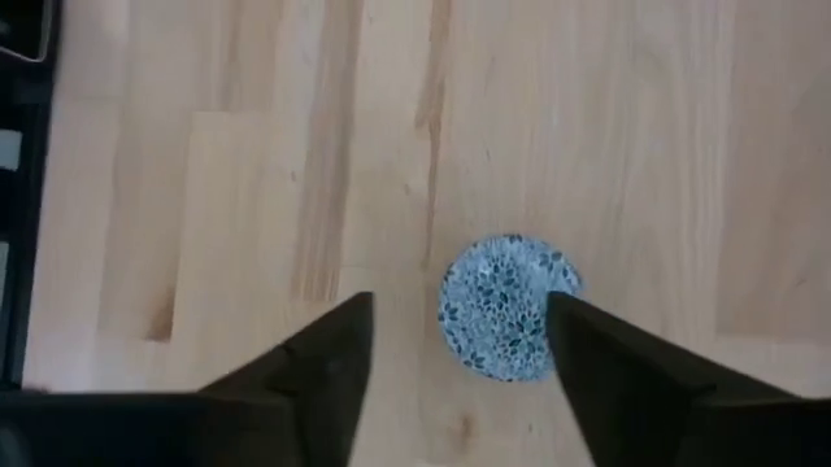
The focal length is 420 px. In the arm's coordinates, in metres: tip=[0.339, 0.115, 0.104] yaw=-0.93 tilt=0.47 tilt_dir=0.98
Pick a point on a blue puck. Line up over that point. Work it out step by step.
Blue puck: at (508, 308)
Going straight down, the gripper lands at: (470, 296)
Error right in the image ≈ 0.015 m
Error up in the image ≈ -0.005 m
Image right, in the arm's axes = (cos(yaw), sin(yaw)) = (cos(-0.93), sin(-0.93)) = (0.598, -0.802)
Image up, in the arm's axes = (-sin(yaw), cos(yaw)) = (0.802, 0.598)
Move = error right · image right + error up · image up = 0.015 · (0.598, -0.802) + (-0.005) · (0.802, 0.598) = (0.005, -0.015) m
Target = tip + move = (0.339, 0.115) + (0.005, -0.015) = (0.344, 0.100) m
Length of the move = √(0.005² + (-0.015)²) = 0.016 m
Lined up before the move (within 0.02 m)? 0.016 < 0.02, so yes
